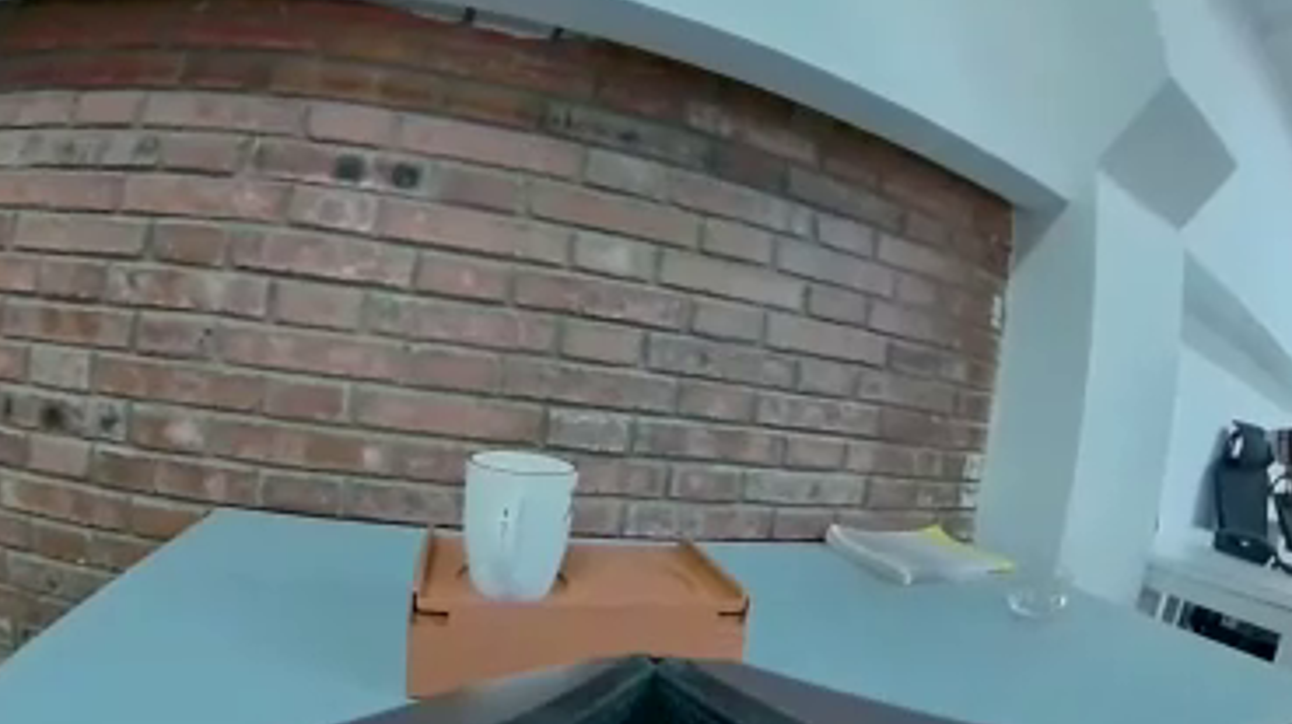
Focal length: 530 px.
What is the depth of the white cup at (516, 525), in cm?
34.3
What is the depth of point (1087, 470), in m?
0.75
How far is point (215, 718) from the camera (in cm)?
23.9
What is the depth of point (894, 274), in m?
0.81
